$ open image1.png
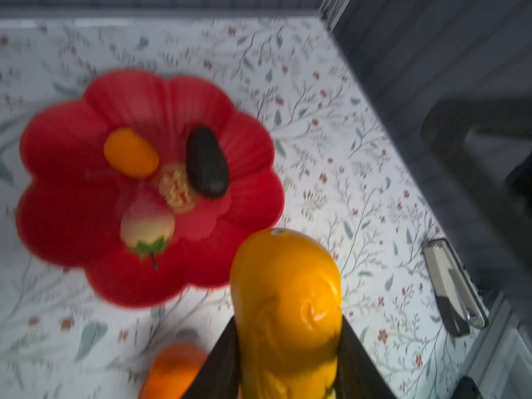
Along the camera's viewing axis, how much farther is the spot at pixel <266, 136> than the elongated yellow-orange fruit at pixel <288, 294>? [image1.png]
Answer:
239mm
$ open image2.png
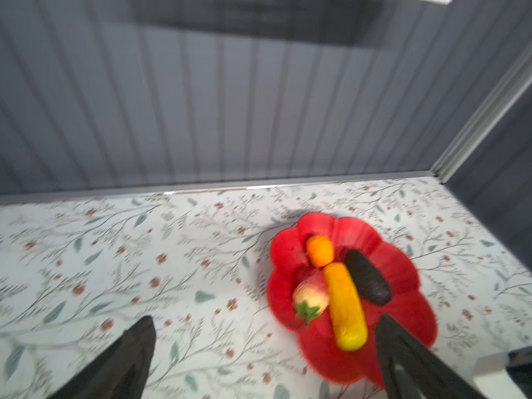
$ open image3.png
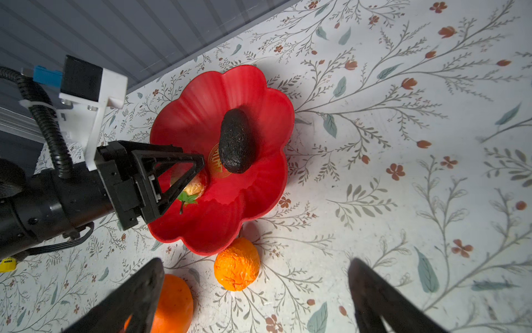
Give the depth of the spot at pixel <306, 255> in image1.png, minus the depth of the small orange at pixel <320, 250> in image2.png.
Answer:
-299mm
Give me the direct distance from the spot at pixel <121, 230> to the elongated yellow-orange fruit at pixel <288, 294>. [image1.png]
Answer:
225mm
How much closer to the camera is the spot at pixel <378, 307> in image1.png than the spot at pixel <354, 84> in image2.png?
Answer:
109mm
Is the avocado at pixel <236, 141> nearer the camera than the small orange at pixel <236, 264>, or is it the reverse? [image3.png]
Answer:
the small orange
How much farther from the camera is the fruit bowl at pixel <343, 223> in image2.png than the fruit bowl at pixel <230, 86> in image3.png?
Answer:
131mm
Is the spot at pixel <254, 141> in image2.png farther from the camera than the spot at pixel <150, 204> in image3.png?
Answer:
yes
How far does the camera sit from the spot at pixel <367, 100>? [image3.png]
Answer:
238mm
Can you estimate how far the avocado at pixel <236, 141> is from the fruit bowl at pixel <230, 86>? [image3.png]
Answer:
103mm
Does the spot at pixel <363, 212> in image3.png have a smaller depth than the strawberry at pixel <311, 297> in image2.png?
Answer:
yes
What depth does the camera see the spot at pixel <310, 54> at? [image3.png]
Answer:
294mm
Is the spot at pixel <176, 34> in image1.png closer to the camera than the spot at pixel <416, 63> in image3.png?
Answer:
no
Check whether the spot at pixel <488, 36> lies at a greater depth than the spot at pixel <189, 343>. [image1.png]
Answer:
yes
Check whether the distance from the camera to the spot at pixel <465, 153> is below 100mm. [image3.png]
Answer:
no
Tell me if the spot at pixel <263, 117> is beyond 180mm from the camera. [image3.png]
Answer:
yes
